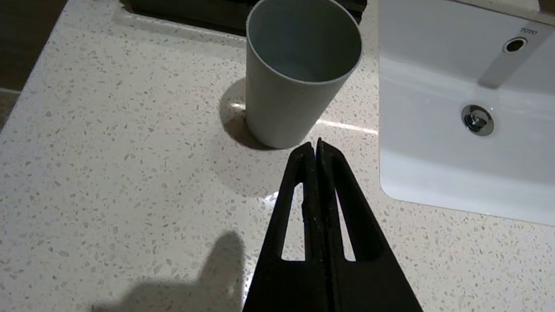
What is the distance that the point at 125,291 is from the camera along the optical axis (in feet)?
0.804

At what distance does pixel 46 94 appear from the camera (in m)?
0.296

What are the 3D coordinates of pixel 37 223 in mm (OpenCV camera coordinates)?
(-176, 50, 254)

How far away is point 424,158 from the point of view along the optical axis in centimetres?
50.8

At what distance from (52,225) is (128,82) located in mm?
135

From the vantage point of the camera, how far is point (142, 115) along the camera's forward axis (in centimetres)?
30.3

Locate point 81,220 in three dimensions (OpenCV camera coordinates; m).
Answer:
(-0.148, 0.049, 0.260)

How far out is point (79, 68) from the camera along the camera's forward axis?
1.021ft

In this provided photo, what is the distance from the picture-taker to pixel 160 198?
27.6 centimetres

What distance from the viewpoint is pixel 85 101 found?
0.299 m

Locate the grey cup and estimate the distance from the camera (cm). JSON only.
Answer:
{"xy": [297, 67], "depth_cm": 28.5}

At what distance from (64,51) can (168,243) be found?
0.657 feet

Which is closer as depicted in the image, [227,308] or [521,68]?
[227,308]

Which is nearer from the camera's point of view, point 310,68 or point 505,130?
point 310,68

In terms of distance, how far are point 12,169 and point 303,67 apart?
0.240 meters

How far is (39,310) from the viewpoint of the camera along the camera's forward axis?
232 mm

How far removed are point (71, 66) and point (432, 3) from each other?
1.391ft

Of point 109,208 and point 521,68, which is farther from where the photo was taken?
point 521,68
